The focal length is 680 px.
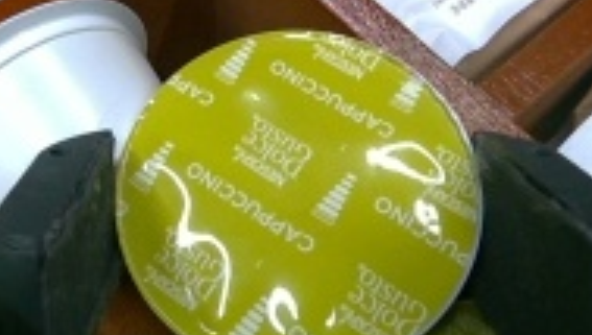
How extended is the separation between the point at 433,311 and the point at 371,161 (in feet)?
0.076

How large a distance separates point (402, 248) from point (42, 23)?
0.221ft

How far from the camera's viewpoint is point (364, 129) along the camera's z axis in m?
0.103

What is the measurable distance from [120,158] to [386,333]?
4.5cm

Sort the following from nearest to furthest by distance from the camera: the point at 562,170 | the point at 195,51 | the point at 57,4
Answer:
the point at 562,170 → the point at 57,4 → the point at 195,51

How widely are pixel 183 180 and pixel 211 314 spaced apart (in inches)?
0.76

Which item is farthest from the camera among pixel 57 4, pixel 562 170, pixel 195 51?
pixel 195 51

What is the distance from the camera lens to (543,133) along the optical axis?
0.121 metres

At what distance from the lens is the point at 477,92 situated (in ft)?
0.354

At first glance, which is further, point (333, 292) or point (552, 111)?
point (552, 111)

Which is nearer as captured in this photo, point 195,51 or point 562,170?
point 562,170

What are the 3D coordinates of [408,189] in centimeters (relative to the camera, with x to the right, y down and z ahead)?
(1.6, 0.3, 9.9)

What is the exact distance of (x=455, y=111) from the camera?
0.349ft

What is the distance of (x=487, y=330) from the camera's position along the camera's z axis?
0.304ft

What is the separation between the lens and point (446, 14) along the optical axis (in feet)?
0.432

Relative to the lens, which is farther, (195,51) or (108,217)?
(195,51)

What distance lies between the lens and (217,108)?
4.12 inches

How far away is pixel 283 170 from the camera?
100mm

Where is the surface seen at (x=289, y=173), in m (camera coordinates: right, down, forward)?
(-0.001, 0.001, 0.100)

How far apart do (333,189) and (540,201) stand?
3.1 centimetres

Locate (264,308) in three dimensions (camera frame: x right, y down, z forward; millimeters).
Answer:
(-4, 19, 93)

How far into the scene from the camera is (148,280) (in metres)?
0.092
